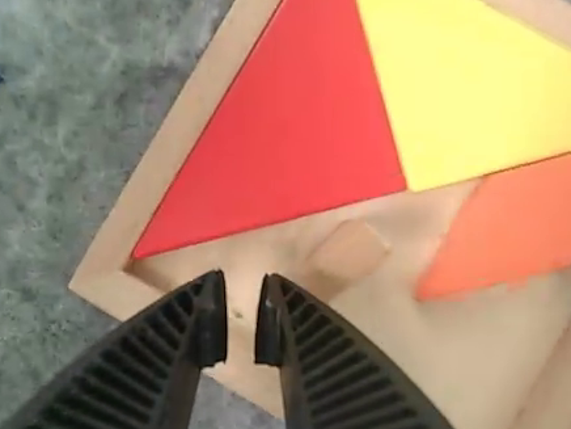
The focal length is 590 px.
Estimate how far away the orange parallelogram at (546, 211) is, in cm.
13.8
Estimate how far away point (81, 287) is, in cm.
14.5
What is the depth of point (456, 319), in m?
0.15
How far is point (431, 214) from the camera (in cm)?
14.5
